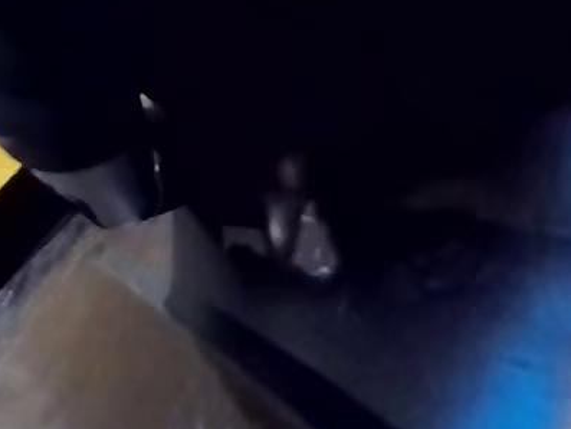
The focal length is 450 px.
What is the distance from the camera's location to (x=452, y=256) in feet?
0.289

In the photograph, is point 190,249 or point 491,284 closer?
point 491,284

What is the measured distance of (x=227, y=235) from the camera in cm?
11.3

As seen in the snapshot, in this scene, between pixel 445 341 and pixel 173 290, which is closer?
pixel 445 341

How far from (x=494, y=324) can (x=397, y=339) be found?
0.056 ft

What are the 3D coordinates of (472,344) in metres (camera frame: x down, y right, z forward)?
(0.022, 0.032, 0.079)

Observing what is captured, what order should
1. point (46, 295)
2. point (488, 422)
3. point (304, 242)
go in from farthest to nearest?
point (46, 295), point (304, 242), point (488, 422)

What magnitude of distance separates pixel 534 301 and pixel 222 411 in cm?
6.9

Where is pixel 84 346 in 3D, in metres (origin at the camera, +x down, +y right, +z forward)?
(0.040, -0.062, 0.137)

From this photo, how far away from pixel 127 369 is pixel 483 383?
9.2cm

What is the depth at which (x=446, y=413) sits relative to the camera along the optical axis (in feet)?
0.254

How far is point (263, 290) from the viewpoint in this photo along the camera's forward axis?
10.7 cm

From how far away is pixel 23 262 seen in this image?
0.169 m

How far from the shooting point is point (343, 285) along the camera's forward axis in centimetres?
9.7

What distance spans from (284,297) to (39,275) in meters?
0.106

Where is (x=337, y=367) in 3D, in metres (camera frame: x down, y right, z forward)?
(0.031, 0.010, 0.092)

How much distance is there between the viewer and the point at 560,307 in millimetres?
75

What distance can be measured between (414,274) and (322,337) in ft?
0.076

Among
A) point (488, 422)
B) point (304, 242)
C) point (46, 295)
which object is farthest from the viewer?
point (46, 295)

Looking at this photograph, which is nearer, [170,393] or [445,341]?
[445,341]

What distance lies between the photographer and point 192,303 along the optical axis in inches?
4.74

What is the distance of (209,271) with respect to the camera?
11.8 centimetres

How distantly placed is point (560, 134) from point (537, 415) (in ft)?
0.160
